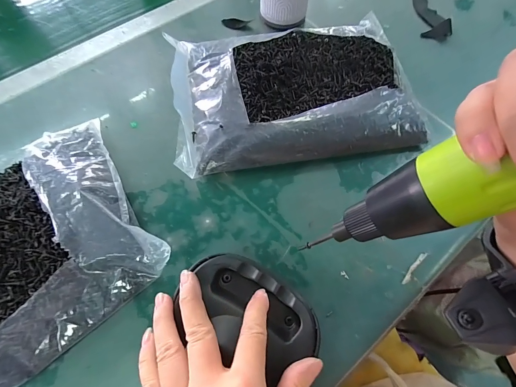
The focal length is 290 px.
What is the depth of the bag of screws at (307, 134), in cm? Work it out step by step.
Edge pixels: (173, 106), (410, 84)
Physical size ~ 30.9 cm
Apparent size = sqrt((410 - 173)**2 + (106 - 84)**2) = 238 px
Depth = focal length * physical size / apparent size = 290 * 30.9 / 238 = 37.7 cm
